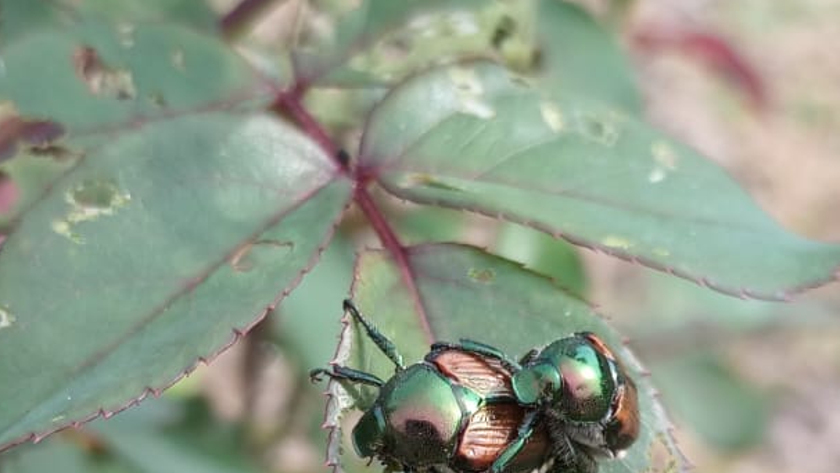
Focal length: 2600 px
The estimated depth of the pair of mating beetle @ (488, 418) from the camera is 15.2 centimeters.
